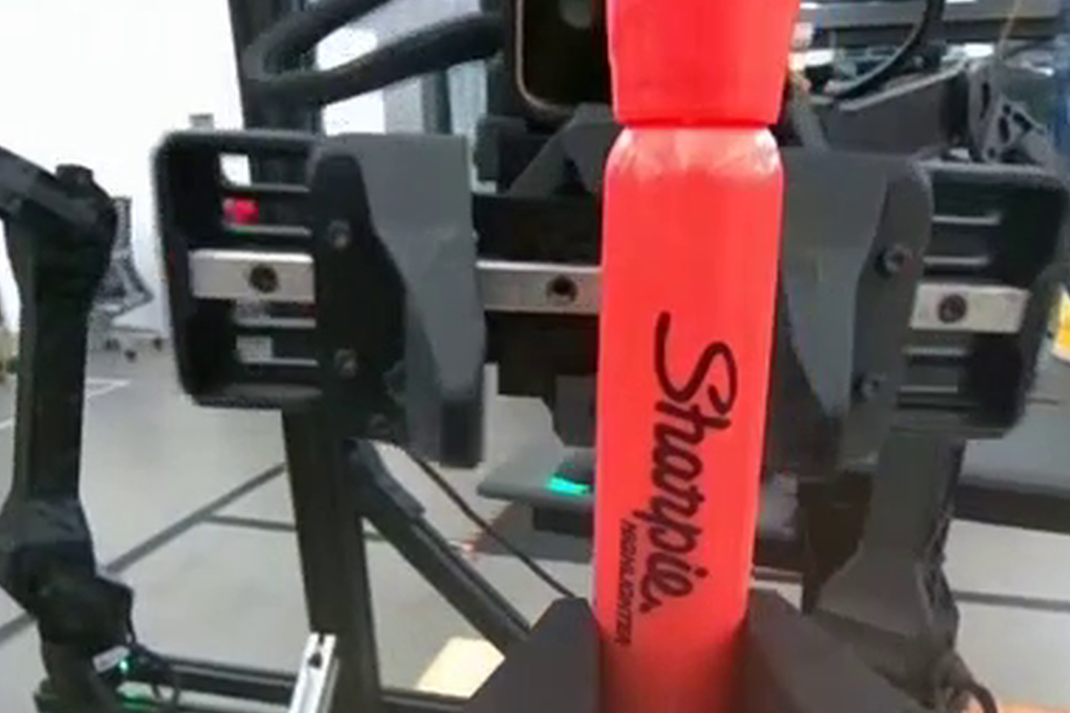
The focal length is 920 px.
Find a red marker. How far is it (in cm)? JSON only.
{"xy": [691, 252], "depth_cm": 8.2}
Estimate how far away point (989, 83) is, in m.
0.426
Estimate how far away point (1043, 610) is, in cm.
254.3
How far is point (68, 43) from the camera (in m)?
4.780
